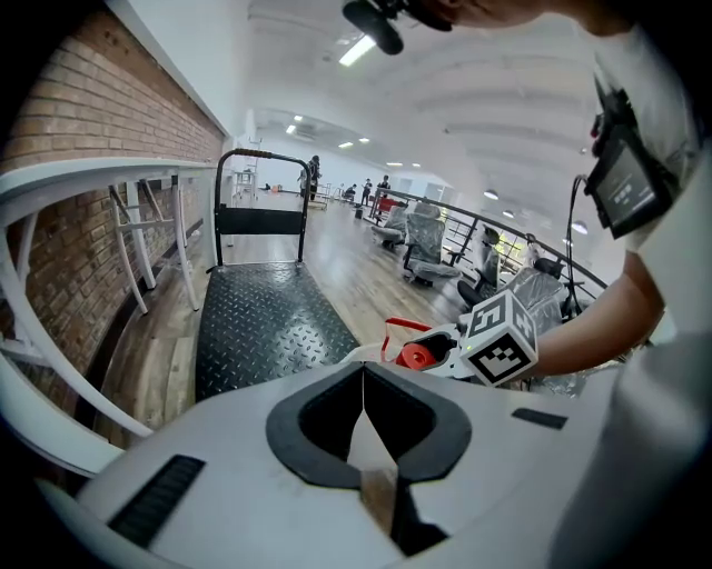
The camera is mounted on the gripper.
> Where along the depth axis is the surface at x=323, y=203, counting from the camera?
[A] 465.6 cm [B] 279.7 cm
A
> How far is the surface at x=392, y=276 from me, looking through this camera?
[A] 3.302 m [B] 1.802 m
B
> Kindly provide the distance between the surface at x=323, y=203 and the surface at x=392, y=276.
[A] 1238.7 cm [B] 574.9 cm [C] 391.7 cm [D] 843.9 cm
C
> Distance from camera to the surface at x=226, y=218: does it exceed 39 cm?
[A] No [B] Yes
B
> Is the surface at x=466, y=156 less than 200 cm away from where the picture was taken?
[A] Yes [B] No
B
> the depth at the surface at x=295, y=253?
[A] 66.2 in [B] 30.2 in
A
